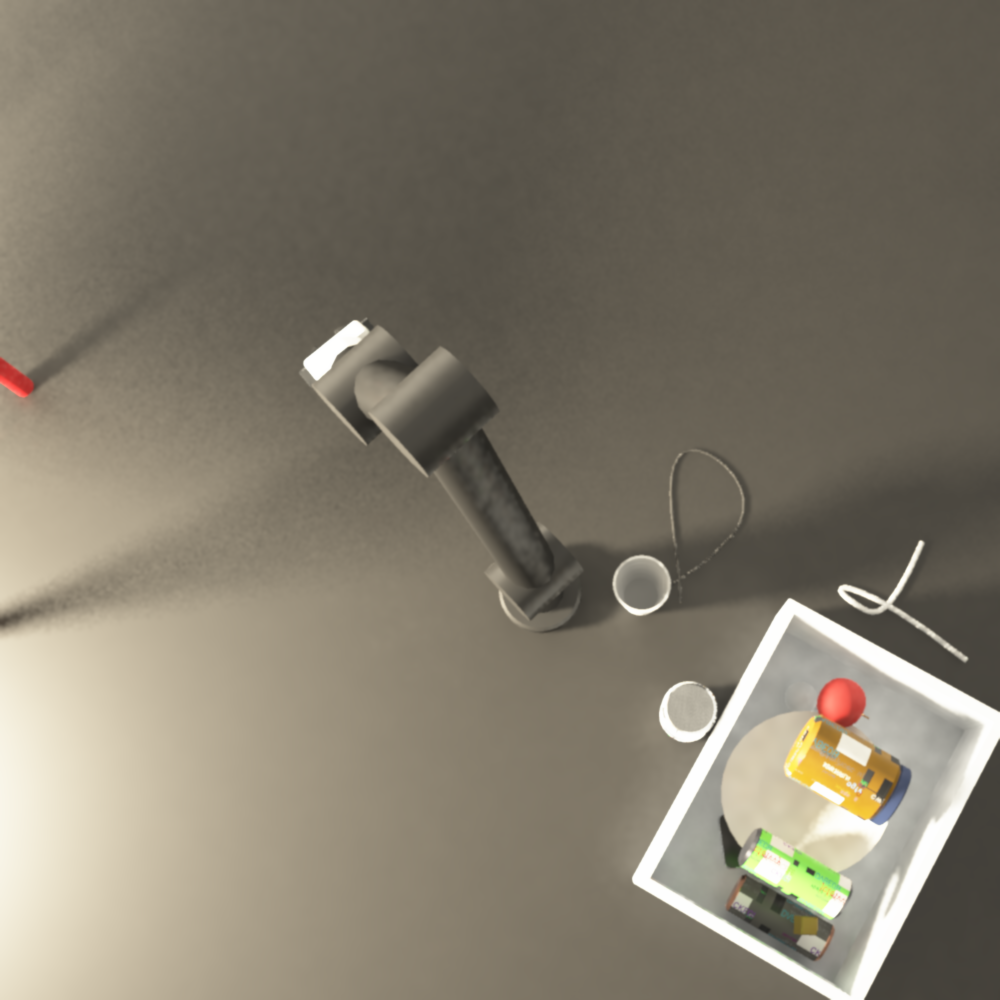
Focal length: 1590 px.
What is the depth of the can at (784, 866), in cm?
188.6
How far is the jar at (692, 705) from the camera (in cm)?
204.8
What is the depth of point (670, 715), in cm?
200.0
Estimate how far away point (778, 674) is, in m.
2.132
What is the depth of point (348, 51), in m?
2.365
